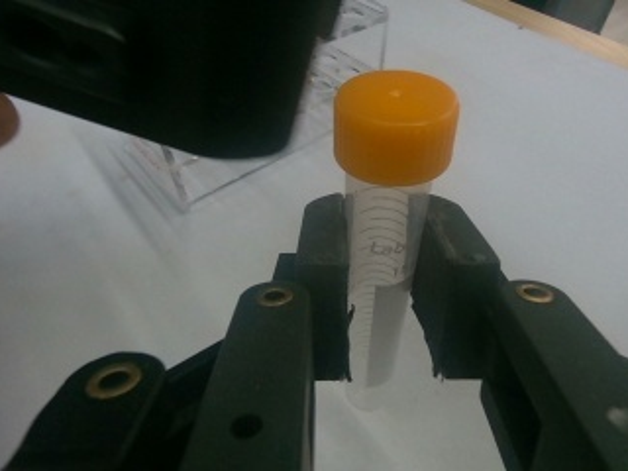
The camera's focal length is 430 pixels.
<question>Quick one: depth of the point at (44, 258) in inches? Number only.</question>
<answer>8.9</answer>
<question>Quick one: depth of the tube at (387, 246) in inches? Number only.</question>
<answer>3.0</answer>
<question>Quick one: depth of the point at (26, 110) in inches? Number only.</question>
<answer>12.4</answer>
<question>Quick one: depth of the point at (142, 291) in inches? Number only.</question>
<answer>8.3</answer>
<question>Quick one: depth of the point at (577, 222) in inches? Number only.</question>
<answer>9.2</answer>
